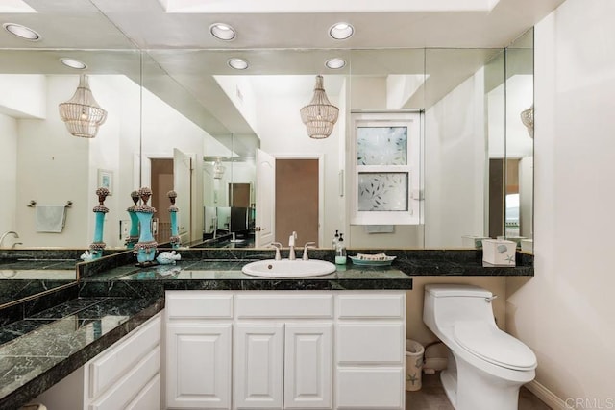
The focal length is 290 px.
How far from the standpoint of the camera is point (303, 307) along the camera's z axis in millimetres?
1670

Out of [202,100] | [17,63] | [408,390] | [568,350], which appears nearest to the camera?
[17,63]

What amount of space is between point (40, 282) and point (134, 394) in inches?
27.7

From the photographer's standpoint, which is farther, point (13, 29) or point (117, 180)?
point (117, 180)

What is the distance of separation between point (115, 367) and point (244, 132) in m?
1.74

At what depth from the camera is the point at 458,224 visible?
7.70ft

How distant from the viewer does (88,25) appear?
1824mm

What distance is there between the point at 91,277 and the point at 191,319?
2.15 feet

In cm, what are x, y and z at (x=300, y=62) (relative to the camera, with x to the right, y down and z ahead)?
(-5, -108, 224)

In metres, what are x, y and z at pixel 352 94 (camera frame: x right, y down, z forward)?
(0.35, -0.86, 2.29)

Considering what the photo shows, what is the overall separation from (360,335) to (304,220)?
95 cm

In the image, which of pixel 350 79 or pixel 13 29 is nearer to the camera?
pixel 13 29

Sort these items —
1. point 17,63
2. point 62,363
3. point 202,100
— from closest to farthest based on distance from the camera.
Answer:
point 62,363, point 17,63, point 202,100

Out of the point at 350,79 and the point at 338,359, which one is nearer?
the point at 338,359

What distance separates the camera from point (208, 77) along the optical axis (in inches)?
90.3

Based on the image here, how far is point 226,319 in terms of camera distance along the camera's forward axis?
5.48ft

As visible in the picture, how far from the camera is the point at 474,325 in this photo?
1.92m

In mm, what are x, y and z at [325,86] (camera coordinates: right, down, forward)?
(139, -922, 2289)

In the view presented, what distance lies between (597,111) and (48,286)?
9.83ft

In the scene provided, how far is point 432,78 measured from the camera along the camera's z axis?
2305 mm

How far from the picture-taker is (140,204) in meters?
2.14

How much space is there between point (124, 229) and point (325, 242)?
143 cm

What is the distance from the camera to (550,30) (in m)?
1.86
